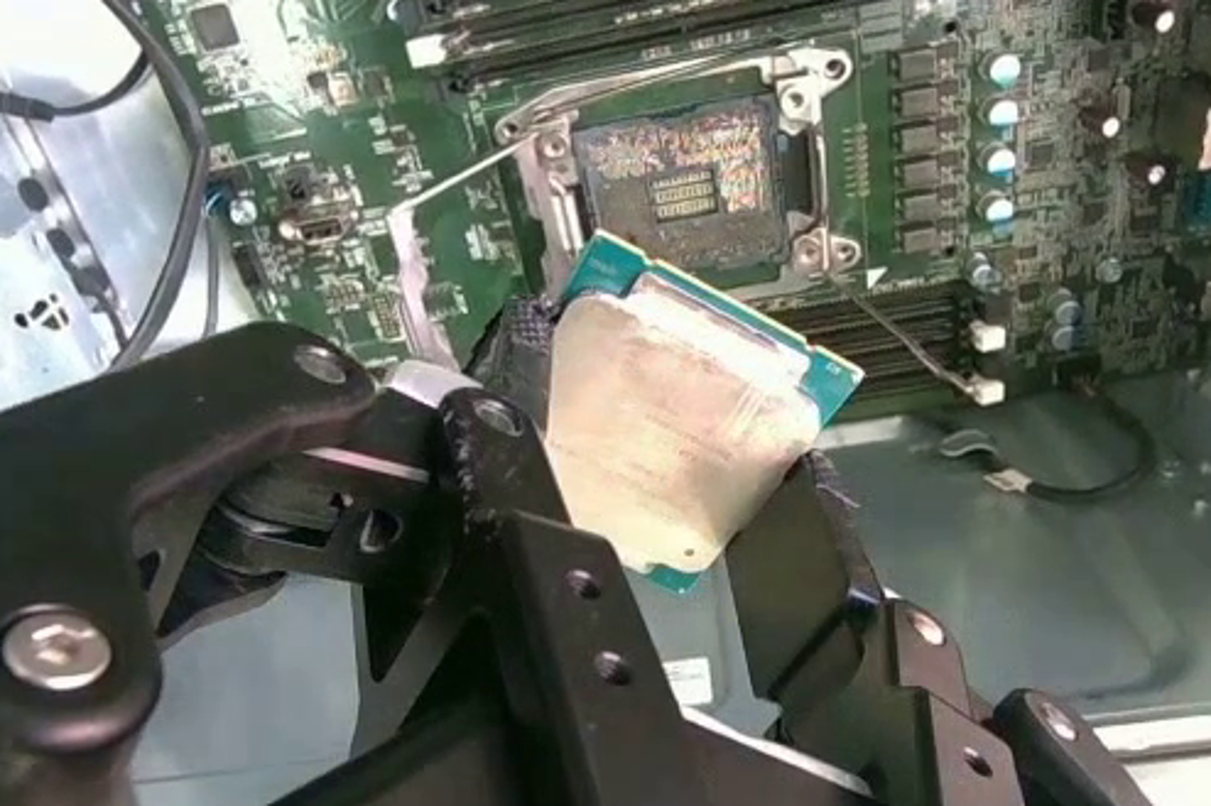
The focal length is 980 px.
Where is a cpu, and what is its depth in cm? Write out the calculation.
Pixel: (680, 405)
Edges: (550, 358), (775, 484)
Span in the image = √((775 − 550)² + (484 − 358)²) = 258 px
True span ≈ 4.0 cm
Distance = focal length × true span / span in the image = 980 × 4.0 / 258 = 15.2 cm
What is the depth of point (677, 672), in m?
0.265
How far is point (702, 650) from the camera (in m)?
0.270
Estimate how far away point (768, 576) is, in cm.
14.1
